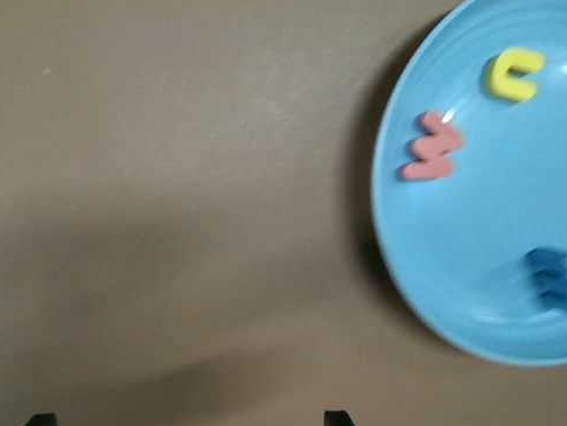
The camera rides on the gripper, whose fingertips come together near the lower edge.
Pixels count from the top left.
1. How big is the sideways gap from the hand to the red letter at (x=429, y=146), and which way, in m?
right 0.12 meters
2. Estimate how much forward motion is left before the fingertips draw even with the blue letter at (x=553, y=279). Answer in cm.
8 centimeters
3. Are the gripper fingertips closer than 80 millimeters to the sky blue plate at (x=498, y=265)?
no
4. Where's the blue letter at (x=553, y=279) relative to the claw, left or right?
right
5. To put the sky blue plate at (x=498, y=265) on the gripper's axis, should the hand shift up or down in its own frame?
up
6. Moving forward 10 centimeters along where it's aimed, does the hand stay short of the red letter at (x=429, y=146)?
no
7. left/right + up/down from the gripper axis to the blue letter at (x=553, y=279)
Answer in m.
right 0.19 meters, up 0.04 meters
